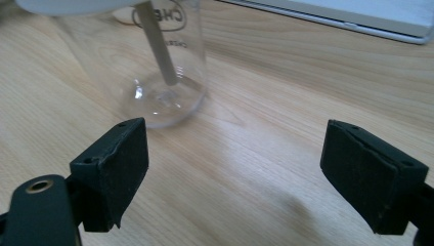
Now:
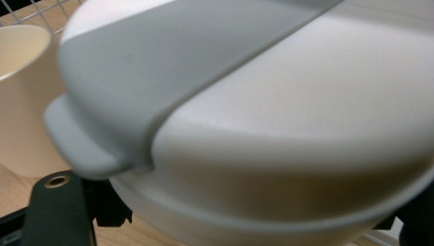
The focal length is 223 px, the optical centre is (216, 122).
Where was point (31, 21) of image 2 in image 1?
out of view
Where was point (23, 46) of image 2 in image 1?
out of view
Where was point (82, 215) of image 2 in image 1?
on the gripper
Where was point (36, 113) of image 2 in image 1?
out of view
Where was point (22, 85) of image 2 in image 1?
out of view
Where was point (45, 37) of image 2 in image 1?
out of view
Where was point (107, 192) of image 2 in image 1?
out of view
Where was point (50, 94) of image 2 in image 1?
out of view
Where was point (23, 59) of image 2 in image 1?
out of view
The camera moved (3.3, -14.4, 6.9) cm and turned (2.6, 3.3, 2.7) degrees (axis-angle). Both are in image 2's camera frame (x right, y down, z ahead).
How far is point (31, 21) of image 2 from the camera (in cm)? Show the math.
In image 1: out of view, so can't triangulate
Estimated depth ≈ 37.7 cm
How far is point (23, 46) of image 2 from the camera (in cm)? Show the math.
In image 1: out of view, so can't triangulate
Estimated depth ≈ 16.5 cm
